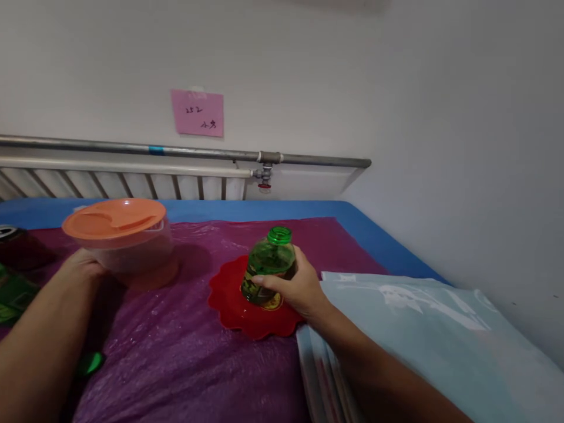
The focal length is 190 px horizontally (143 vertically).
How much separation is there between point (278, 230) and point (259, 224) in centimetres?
33.7

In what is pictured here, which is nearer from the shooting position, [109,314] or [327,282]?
[109,314]

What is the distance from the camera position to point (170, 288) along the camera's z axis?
339 millimetres

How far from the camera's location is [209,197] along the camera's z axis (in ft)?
2.338

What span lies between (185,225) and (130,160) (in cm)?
32.1

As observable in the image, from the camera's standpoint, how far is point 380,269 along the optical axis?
481mm

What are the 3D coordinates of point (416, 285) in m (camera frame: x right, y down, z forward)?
(0.272, 0.202, 0.420)

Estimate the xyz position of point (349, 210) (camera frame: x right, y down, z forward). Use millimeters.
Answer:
(272, -7, 806)

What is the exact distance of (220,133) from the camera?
0.587 m

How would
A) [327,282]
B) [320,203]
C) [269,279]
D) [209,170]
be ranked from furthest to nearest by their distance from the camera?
[320,203] > [209,170] > [327,282] > [269,279]

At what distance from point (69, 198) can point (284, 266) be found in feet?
2.891

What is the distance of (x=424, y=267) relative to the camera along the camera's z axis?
1.697 feet

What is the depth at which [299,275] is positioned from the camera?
0.265 metres

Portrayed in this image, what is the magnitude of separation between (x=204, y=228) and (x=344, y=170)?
64.2cm

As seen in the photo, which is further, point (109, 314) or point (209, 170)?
point (209, 170)

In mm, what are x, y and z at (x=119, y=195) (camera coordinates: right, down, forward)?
(-600, -79, 616)

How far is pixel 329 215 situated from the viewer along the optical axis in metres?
0.725

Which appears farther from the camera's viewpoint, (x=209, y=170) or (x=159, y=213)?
(x=209, y=170)

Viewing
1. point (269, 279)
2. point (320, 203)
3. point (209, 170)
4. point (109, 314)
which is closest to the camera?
point (269, 279)

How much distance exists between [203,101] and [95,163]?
1.334 feet

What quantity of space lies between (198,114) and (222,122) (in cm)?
7.2

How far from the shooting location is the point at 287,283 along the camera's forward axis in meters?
0.243

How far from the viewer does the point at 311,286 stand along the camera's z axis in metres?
0.260
